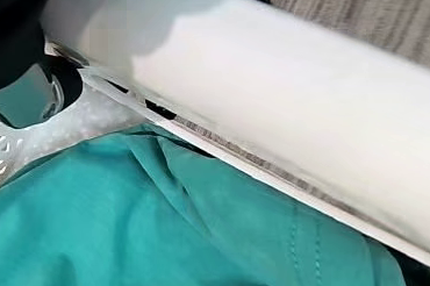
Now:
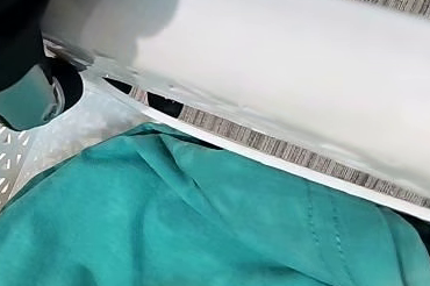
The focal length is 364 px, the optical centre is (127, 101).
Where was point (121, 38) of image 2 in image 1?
moved
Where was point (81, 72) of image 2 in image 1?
on the gripper
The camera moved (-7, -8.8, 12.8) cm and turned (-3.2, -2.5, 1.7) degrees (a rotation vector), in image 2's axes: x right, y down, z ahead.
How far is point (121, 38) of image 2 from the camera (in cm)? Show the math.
Same point in image 1: it moved, so can't triangulate
Depth by eye: about 8.5 cm
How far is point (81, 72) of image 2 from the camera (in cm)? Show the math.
Same point in image 1: it moves with the camera, so can't triangulate
Depth by eye: about 12.8 cm
